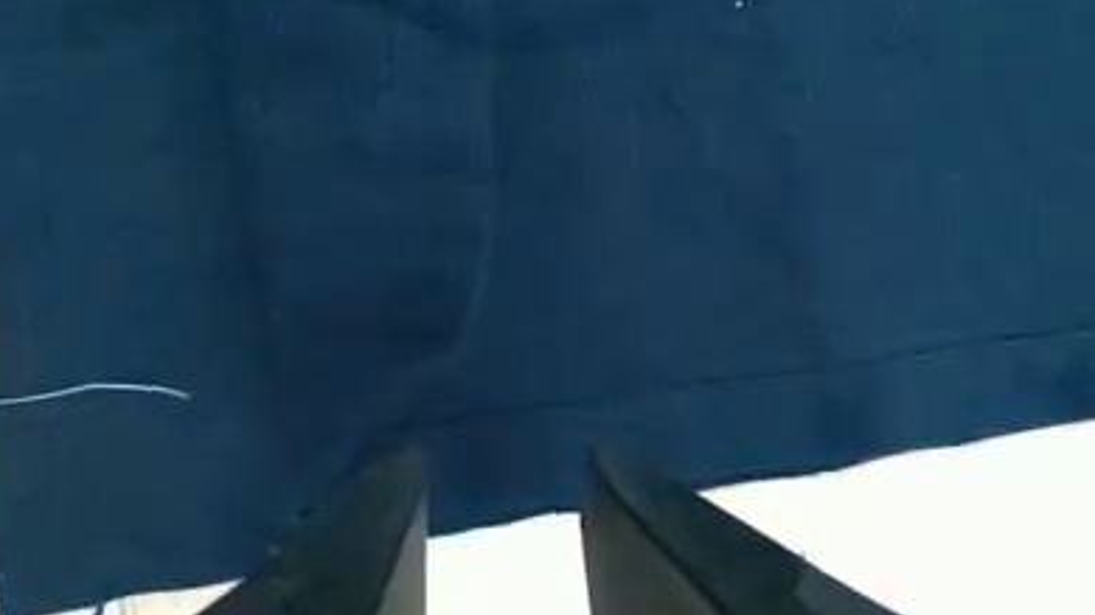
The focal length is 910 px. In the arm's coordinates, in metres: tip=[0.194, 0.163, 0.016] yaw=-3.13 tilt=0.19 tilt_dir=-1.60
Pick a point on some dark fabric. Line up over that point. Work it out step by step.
Dark fabric: pixel (731, 141)
Spot straight below the gripper: (499, 414)
Error right in the picture ≈ 0.032 m
Error up in the picture ≈ 0.040 m
Picture right, in the arm's axes = (cos(yaw), sin(yaw)) = (cos(-3.13), sin(-3.13)) = (-1.000, -0.012)
Picture up, in the arm's axes = (-sin(yaw), cos(yaw)) = (0.012, -1.000)
Move = error right * picture right + error up * picture up = 0.032 * (-1.000, -0.012) + 0.040 * (0.012, -1.000) = (-0.032, -0.040) m
Target = tip + move = (0.194, 0.163) + (-0.032, -0.040) = (0.162, 0.123) m
Length of the move = sqrt((-0.032)^2 + (-0.040)^2) = 0.051 m
Lined up before the move (within 0.02 m)? 0.051 >= 0.02, so no
